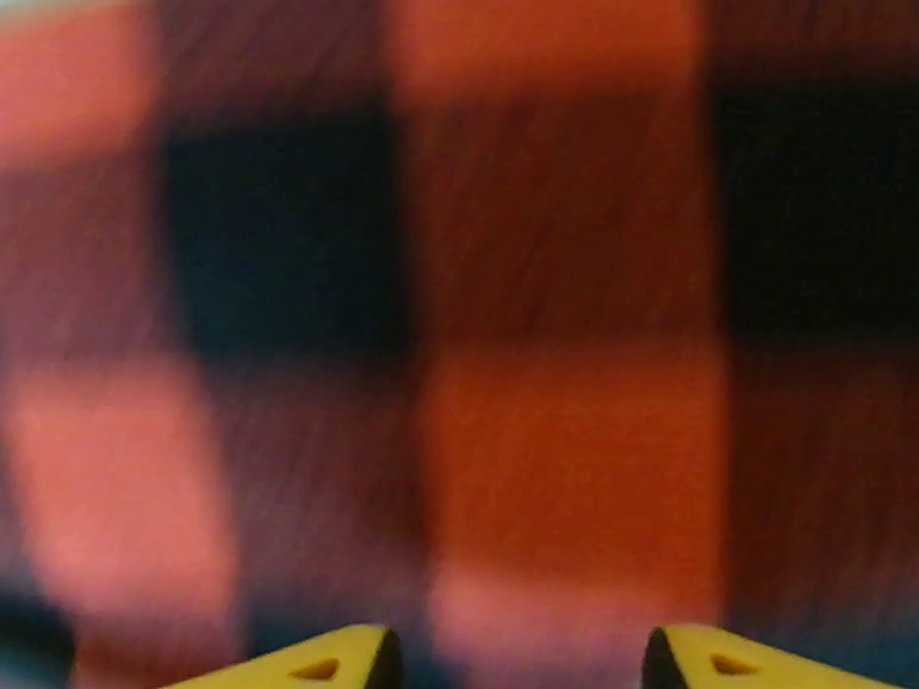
Question: What is the projected distance from the fingertips to the shirt near (507, 299) along the approach direction? Give it in m.
Answer: 0.033 meters

Question: Give me the in-plane correction for aiming the gripper at the shirt near (507, 299). Give it in m.
Answer: 0.000 meters to the left; 0.027 meters up

